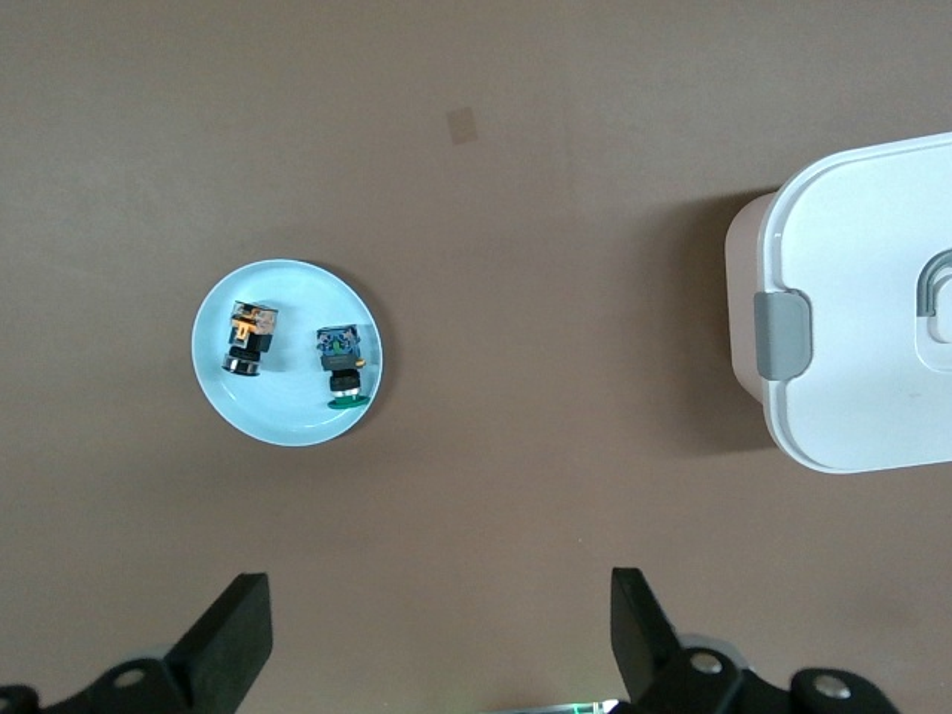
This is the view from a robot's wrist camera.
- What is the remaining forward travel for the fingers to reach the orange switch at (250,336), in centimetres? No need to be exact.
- Approx. 38 centimetres
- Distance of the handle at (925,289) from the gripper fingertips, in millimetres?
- Approx. 415 millimetres
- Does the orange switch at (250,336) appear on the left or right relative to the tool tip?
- Left
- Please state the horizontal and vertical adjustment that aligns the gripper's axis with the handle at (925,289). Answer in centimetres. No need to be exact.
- 32 centimetres to the right, 9 centimetres up
